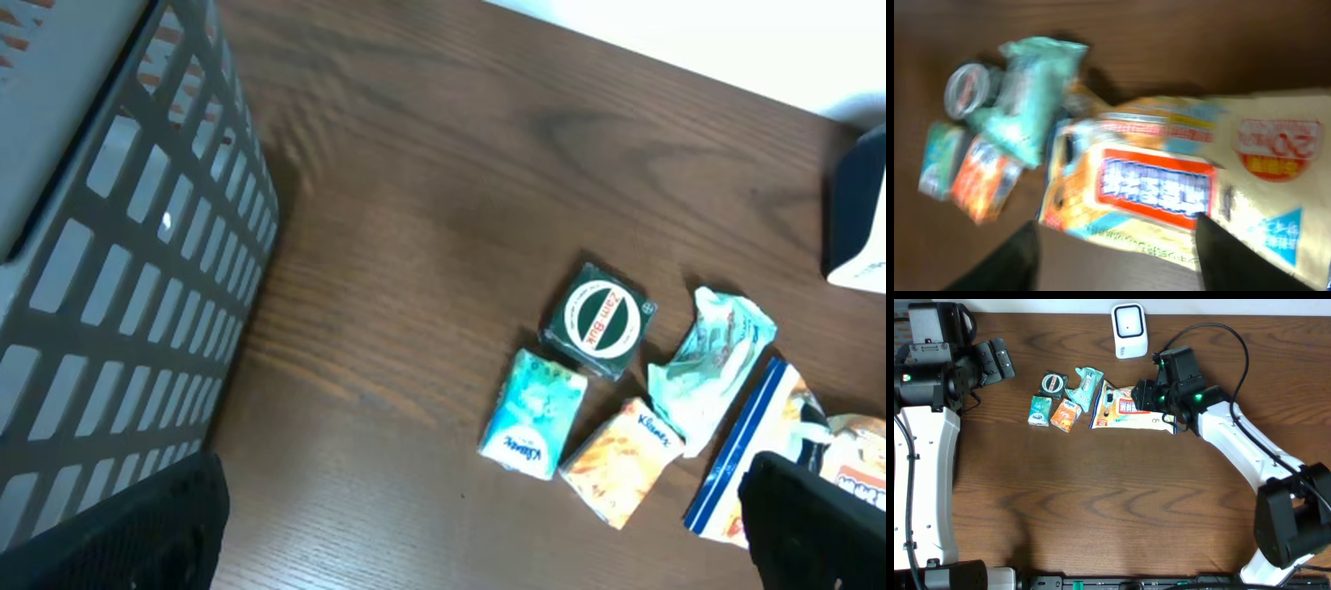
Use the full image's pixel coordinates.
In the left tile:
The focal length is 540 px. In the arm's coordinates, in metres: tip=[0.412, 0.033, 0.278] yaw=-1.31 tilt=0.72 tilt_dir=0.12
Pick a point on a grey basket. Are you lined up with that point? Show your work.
Grey basket: at (83, 297)
Spot straight below the gripper: (425, 448)
Gap right in the image ≈ -0.111 m
Gap up in the image ≈ 0.046 m
Image right, in the arm's axes = (cos(yaw), sin(yaw)) = (cos(-1.31), sin(-1.31)) = (0.258, -0.966)
Image up, in the arm's axes = (-sin(yaw), cos(yaw)) = (0.966, 0.258)
Move = gap right * image right + gap up * image up = -0.111 * (0.258, -0.966) + 0.046 * (0.966, 0.258) = (0.016, 0.119) m
Target = tip + move = (0.412, 0.033) + (0.016, 0.119) = (0.428, 0.152) m
Distance to move = sqrt(0.016^2 + 0.119^2) = 0.120 m
Lined up (within 0.02 m)? 0.120 >= 0.02, so no
